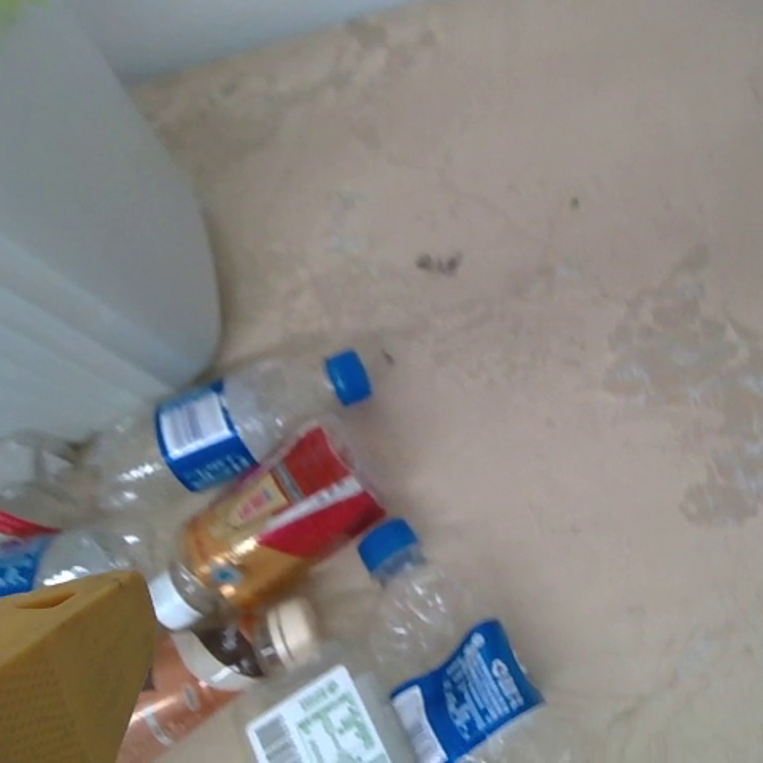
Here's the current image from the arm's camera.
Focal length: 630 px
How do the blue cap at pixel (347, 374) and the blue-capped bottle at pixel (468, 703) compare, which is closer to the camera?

blue-capped bottle

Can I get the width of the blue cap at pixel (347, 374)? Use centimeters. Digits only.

2.1

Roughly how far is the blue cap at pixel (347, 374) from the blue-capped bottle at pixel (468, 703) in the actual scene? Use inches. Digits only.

6.9

